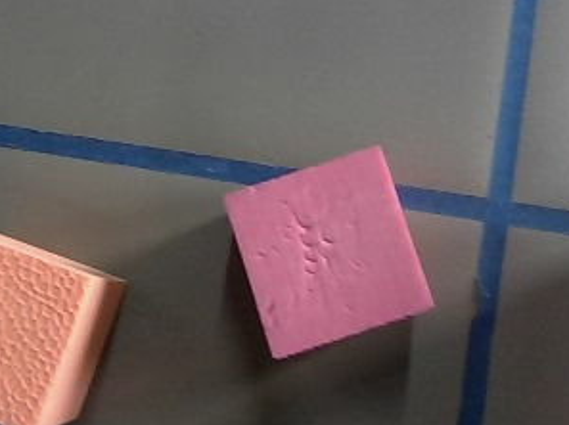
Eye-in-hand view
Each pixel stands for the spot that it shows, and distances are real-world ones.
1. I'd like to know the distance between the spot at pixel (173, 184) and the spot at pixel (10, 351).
about 102 millimetres
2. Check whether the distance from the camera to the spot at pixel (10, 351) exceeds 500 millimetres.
no
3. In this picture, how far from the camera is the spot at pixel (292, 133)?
about 379 millimetres
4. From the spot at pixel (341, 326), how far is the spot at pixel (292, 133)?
about 101 millimetres
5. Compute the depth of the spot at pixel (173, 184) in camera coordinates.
about 379 millimetres
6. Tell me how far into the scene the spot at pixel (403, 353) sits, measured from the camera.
about 369 millimetres
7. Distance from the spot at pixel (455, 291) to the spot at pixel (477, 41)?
about 108 millimetres
